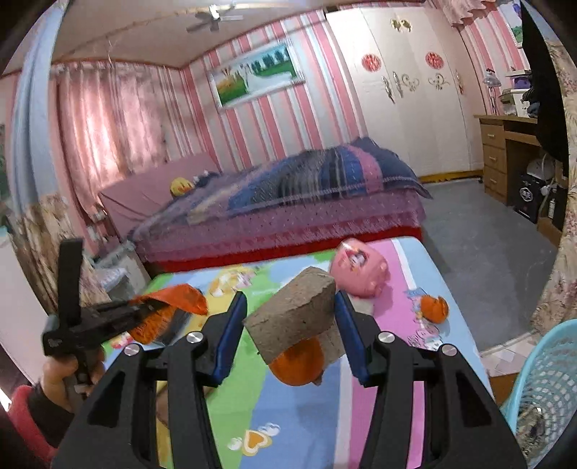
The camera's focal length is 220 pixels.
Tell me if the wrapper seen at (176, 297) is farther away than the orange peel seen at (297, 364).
yes
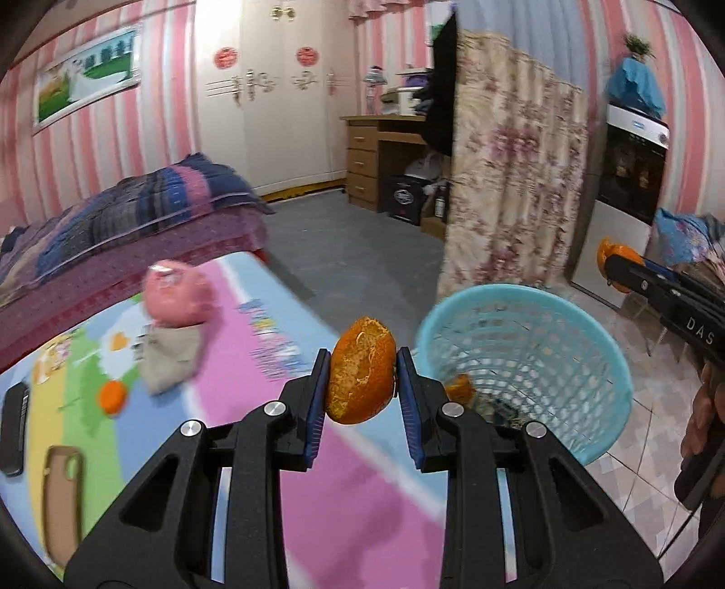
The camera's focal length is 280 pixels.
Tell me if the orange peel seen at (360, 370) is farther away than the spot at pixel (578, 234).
no
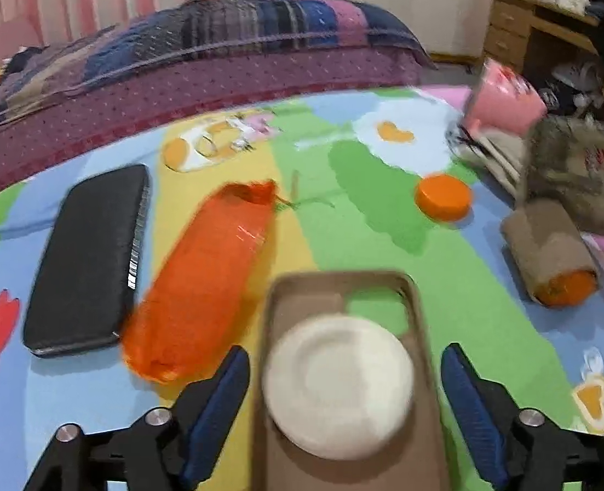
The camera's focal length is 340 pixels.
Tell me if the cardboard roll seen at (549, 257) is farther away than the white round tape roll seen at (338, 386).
yes
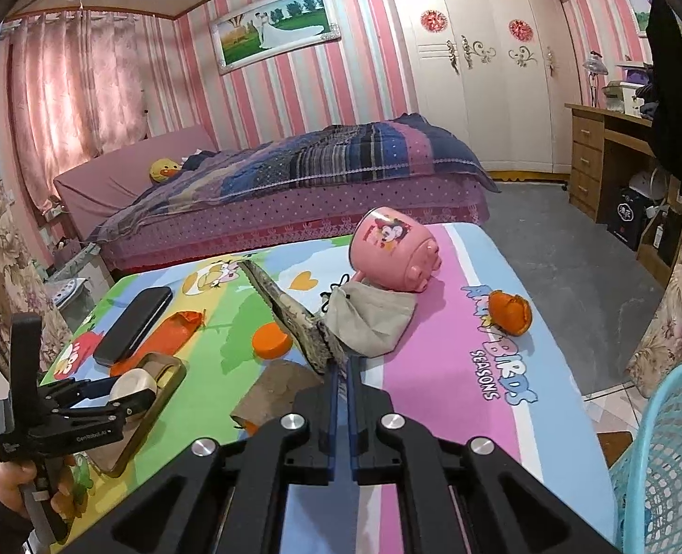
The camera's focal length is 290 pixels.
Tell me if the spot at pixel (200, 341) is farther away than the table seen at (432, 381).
yes
